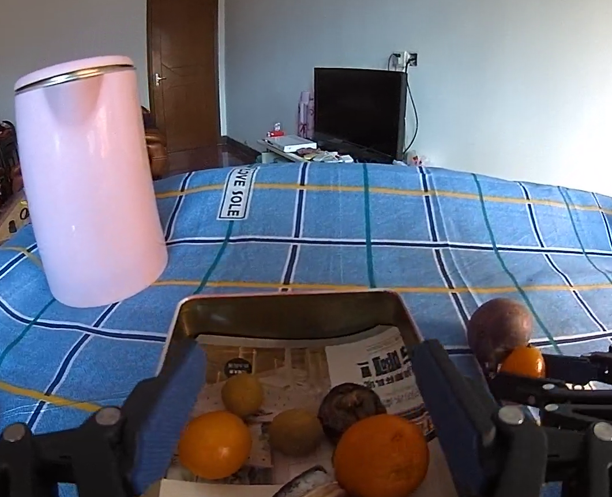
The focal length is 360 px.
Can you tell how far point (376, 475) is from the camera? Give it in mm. 131mm or so.
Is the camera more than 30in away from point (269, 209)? no
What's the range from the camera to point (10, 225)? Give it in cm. 123.5cm.
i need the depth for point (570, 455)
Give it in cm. Point (570, 455) sits about 5.7cm away.
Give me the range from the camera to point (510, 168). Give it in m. 1.277m from the camera.
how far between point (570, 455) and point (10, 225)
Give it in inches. That's roughly 74.5in.
